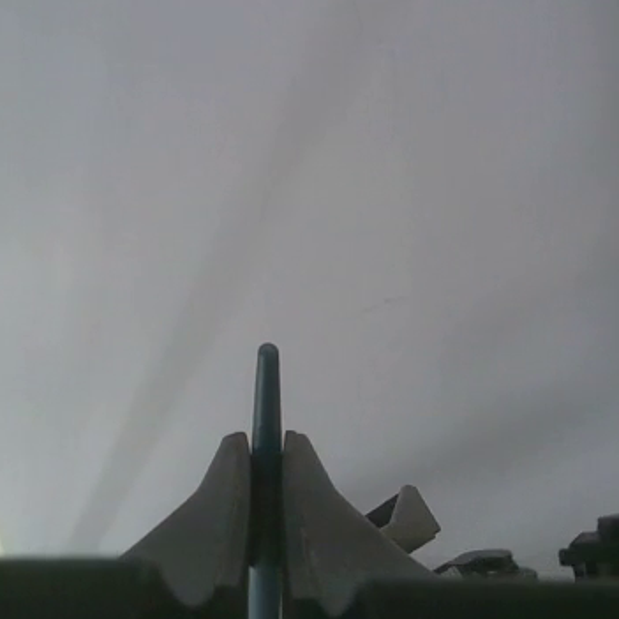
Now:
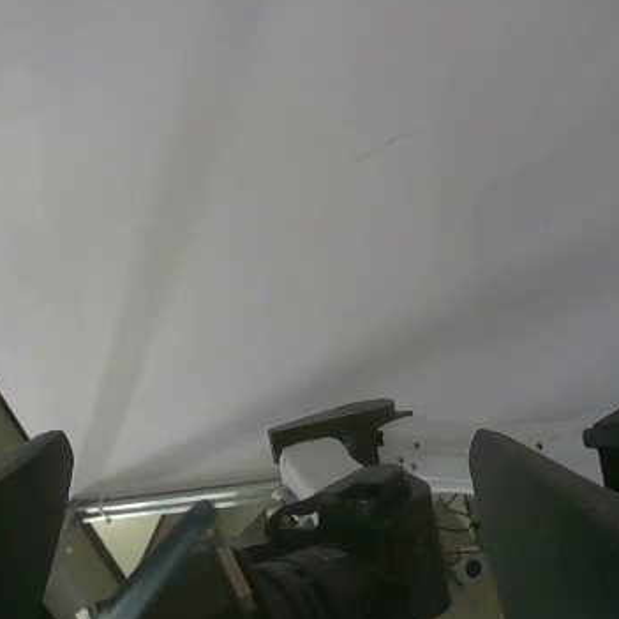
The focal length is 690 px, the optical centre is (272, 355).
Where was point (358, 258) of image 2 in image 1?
[347, 399]
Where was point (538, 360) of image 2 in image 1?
[501, 505]
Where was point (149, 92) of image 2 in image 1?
[181, 240]
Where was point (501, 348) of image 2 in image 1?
[469, 491]
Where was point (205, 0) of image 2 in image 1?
[241, 173]
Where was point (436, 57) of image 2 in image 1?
[427, 238]
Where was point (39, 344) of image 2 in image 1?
[34, 455]
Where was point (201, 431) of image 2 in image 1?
hidden
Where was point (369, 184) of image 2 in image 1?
[363, 335]
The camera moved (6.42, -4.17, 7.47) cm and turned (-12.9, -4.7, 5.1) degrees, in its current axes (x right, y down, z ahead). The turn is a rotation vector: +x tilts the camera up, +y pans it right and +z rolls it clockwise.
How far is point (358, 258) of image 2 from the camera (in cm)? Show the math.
Match in image 1: (347, 399)
Lens distortion: small
Without the rotation = (347, 399) rotated by (12.9, 4.7, -5.1) degrees = (403, 233)
Shift in x = 403 - 358 = 45 px
Pixels from centre = 403 - 272 = 131 px
Depth = (focal length · move right - pixels from centre · move ahead) / shift = (690 · 6.42 - 131 · 7.47) / 45 = (4429.8 - 978.57) / 45 = 3451.23 / 45 = 76.7 cm
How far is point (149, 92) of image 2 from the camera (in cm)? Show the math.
Match in image 1: (181, 240)
Lens distortion: small
Without the rotation = (181, 240) rotated by (12.9, 4.7, -5.1) degrees = (217, 80)
Shift in x = 217 - 149 = 68 px
Pixels from centre = 217 - 272 = -55 px
Depth = (focal length · move right - pixels from centre · move ahead) / shift = (690 · 6.42 - (-55) · 7.47) / 68 = (4429.8 - (-410.85)) / 68 = 4840.65 / 68 = 71.2 cm
